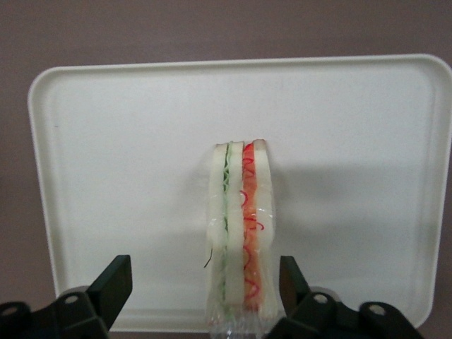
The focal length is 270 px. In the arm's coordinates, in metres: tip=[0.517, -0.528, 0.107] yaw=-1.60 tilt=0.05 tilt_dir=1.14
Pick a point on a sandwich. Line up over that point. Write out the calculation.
Sandwich: at (239, 233)
Spot straight below the gripper: (213, 236)
Gap right in the picture ≈ 0.019 m
Gap up in the picture ≈ 0.003 m
Picture right, in the arm's axes = (cos(yaw), sin(yaw)) = (cos(-1.60), sin(-1.60)) = (-0.029, -1.000)
Picture up, in the arm's axes = (-sin(yaw), cos(yaw)) = (1.000, -0.029)
Move = gap right × picture right + gap up × picture up = 0.019 × (-0.029, -1.000) + 0.003 × (1.000, -0.029) = (0.002, -0.019) m
New position = tip + move = (0.517, -0.528) + (0.002, -0.019) = (0.519, -0.547) m
Length of the move = √(0.002² + (-0.019)²) = 0.019 m
Lined up already (within 0.02 m)? 0.019 < 0.02, so yes
